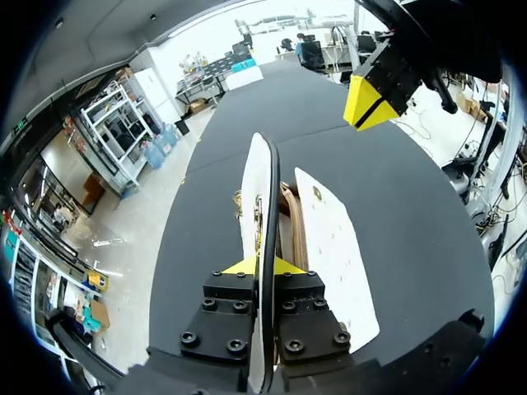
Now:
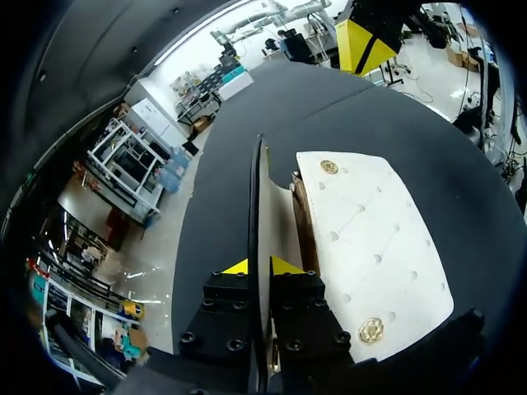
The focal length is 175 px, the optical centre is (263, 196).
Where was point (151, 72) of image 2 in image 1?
[163, 43]
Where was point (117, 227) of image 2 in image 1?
[93, 192]
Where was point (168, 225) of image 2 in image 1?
[144, 200]
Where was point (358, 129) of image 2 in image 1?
[356, 159]
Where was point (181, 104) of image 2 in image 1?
[183, 82]
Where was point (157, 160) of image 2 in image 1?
[147, 132]
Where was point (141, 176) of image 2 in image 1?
[127, 145]
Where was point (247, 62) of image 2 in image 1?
[259, 56]
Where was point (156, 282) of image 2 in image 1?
[122, 255]
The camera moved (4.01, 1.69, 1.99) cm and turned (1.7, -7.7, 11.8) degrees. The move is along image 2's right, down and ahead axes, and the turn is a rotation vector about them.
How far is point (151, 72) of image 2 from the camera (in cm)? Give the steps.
In image 1: (163, 43)
Lens distortion: too large to triangulate
Estimated depth: about 383.3 cm
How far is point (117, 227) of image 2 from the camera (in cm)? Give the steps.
In image 1: (93, 192)
Lens distortion: too large to triangulate
Estimated depth: about 326.0 cm
